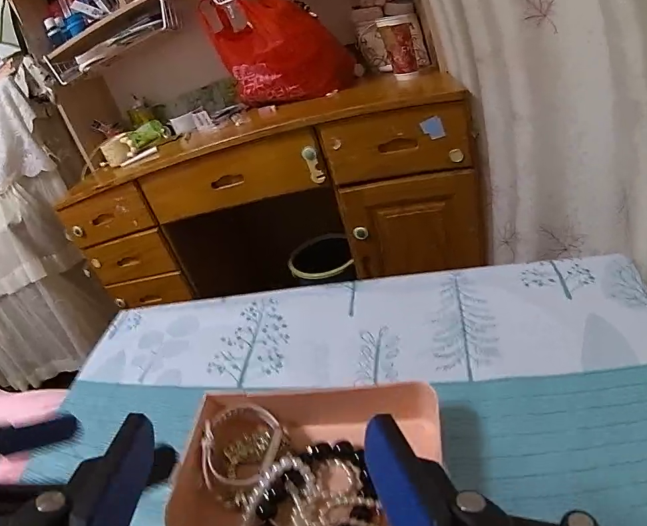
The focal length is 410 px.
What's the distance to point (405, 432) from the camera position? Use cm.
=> about 28.3 cm
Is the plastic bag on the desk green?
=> No, it's red.
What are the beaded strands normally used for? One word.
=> Adornment
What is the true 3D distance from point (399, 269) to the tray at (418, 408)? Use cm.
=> about 81.3 cm
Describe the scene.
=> A pink tray of beaded jewelry sits on a surface covered with white and teal patterned fabric, with gripper parts in the foreground. Behind it is a wooden desk with drawers, cluttered with a plastic bag, a cup and other small items. A pale curtain hangs on the right and white lacy fabric hangs on the left.
